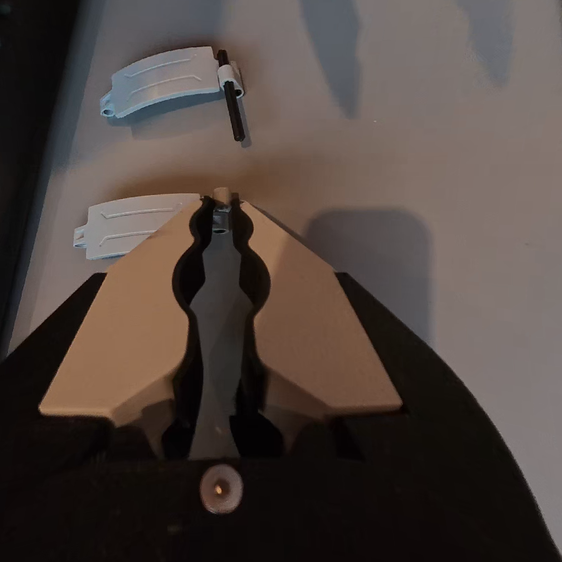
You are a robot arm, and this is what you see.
> Say which is more distant from the camera: the spot at pixel <238, 380> or the spot at pixel <343, 324>.
the spot at pixel <238, 380>
> I want to know how far the spot at pixel <202, 193> is from the camera. Give it in metres.
around 0.159 m
> Could you estimate how far the spot at pixel <276, 313> is from the camera? Give it in metres.
around 0.086 m
> depth from camera for the spot at pixel <145, 151>
Give it in metres.
around 0.162 m
> Is distance camera to the spot at pixel <535, 459> smaller than 0.34 m? True or false?
true
> What's the camera's distance to the spot at pixel <146, 225>? Give it in metres.
around 0.144 m
